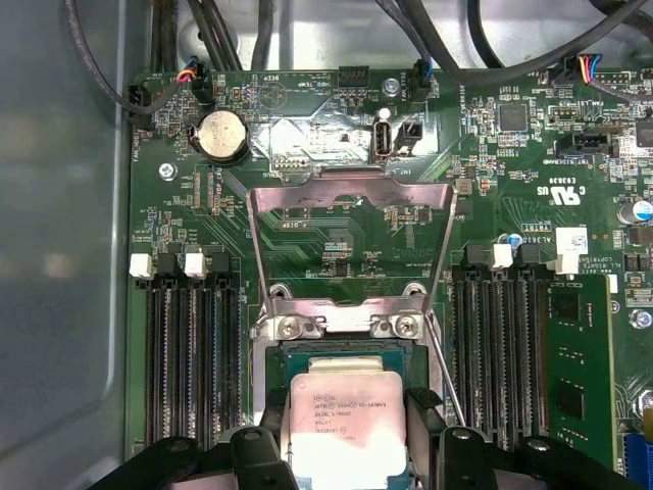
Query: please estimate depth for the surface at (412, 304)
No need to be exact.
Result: Approximately 16 centimetres
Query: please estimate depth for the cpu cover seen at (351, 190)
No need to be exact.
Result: Approximately 17 centimetres
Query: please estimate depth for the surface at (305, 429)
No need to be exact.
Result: Approximately 15 centimetres
